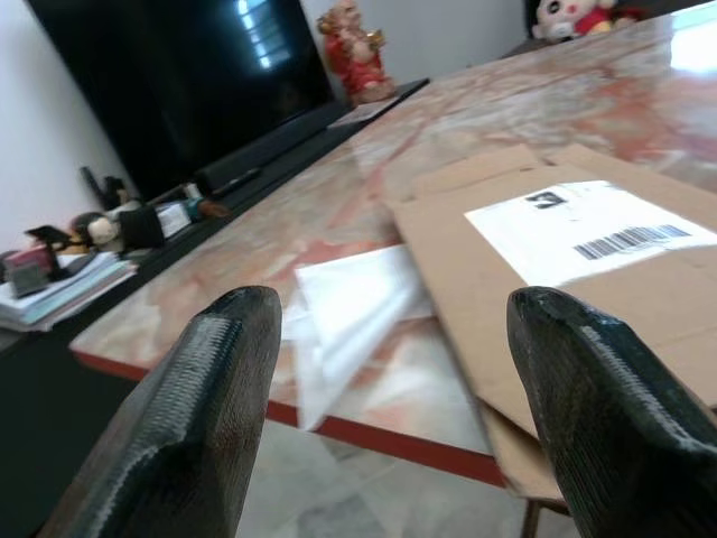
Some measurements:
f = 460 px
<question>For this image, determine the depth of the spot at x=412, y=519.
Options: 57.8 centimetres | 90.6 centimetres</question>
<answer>90.6 centimetres</answer>
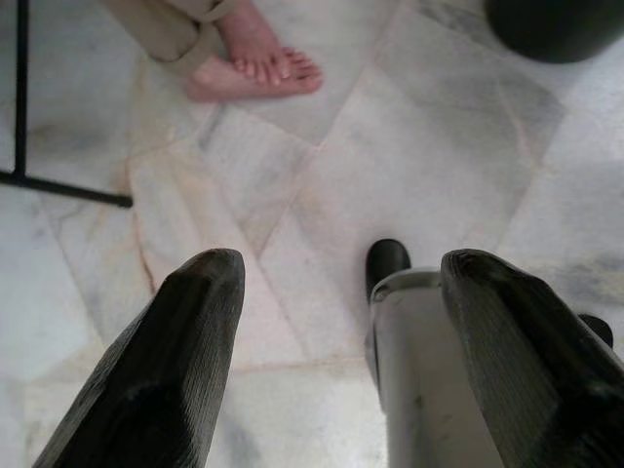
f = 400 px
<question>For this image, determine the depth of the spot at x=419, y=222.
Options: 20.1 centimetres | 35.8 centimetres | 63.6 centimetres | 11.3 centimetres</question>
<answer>63.6 centimetres</answer>
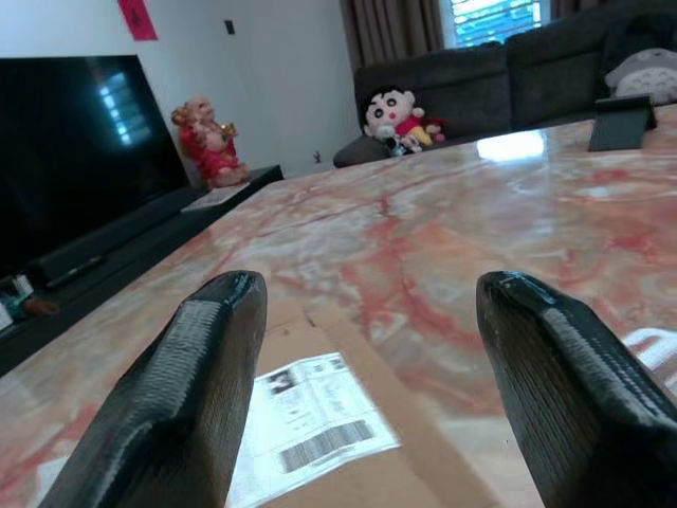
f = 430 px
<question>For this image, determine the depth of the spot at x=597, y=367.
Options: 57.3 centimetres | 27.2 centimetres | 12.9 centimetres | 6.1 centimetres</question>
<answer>6.1 centimetres</answer>
